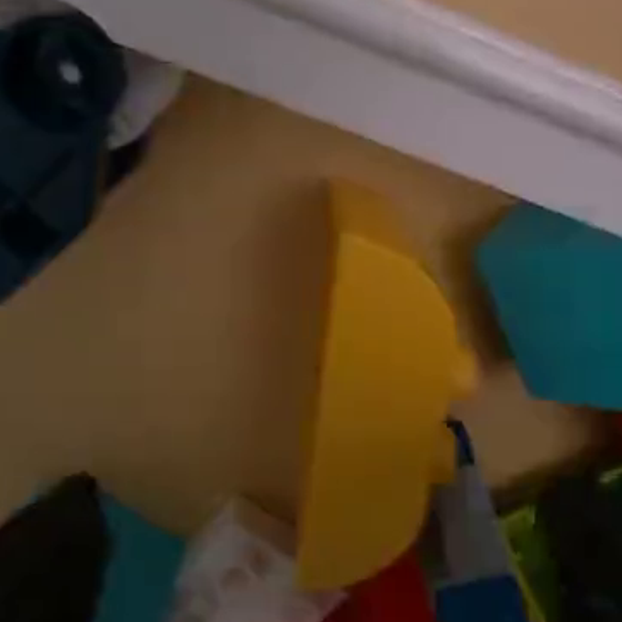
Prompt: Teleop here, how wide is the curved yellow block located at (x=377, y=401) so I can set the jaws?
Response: Close to 2.2 cm.

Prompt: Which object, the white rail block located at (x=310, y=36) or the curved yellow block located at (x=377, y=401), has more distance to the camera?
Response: The curved yellow block is the farther one.

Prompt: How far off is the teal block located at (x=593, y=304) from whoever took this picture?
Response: That's 10.5 cm.

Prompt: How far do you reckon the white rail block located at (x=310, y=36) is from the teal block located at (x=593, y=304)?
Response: Best guess: 6.2 cm.

